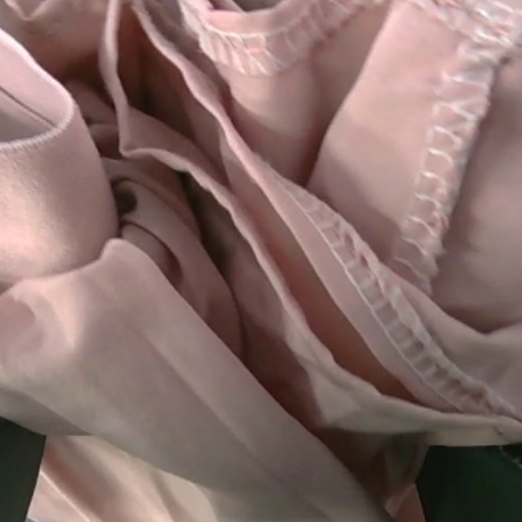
What distance separates the pink cloth near column 267, row 213 from the camera? I need it in centimeters. No need to be exact. Tell me briefly.
It's about 10 centimeters away.

